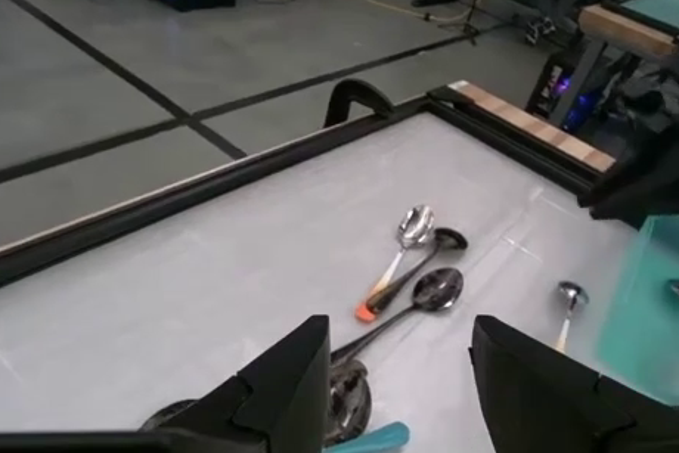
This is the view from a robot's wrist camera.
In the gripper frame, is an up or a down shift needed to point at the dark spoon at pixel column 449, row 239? In the end effector's frame, the vertical direction toward the dark spoon at pixel column 449, row 239 is down.
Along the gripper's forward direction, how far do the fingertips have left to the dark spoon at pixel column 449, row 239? 15.4 in ahead.
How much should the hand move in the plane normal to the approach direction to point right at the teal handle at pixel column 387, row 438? Go 0.4 in to the right and 6.9 in down.
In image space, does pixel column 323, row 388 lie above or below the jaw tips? In the image, pixel column 323, row 388 is below the jaw tips.
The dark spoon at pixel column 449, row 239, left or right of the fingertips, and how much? Maybe 3.4 in to the right.
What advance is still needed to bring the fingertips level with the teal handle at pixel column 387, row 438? That'd be 6.6 in.
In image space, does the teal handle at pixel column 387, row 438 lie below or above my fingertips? In the image, the teal handle at pixel column 387, row 438 is below the fingertips.
